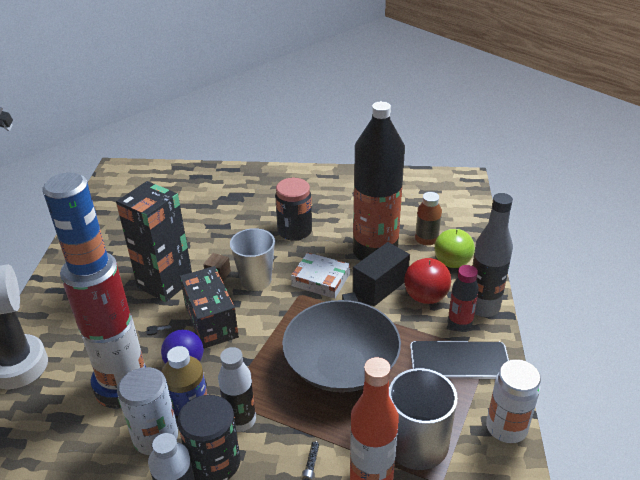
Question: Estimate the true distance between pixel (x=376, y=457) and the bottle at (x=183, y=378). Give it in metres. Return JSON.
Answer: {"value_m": 0.298}

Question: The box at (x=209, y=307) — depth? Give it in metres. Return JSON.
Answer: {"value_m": 1.120}

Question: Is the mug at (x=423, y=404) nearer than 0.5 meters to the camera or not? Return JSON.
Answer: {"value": false}

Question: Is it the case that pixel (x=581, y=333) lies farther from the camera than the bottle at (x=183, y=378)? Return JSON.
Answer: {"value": true}

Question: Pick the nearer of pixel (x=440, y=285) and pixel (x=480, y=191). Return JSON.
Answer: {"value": "pixel (x=440, y=285)"}

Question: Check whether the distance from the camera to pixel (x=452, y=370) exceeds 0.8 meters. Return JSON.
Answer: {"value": true}

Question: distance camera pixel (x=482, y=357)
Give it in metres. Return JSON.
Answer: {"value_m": 1.108}

